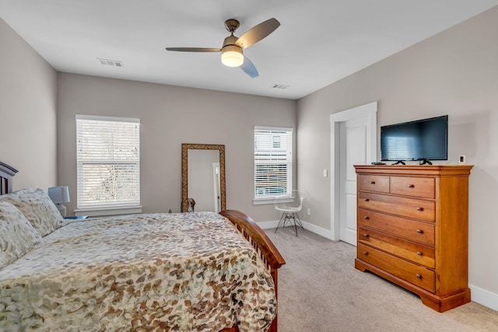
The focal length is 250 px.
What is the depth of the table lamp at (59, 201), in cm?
313.7
